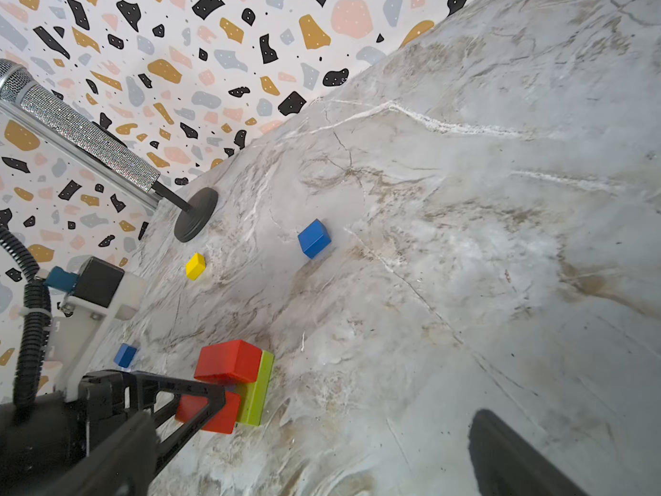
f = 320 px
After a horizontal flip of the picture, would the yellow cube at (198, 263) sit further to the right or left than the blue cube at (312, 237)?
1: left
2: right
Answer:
2: right
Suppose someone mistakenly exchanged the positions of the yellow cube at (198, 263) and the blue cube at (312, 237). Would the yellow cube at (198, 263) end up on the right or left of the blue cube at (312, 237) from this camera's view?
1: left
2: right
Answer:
2: right
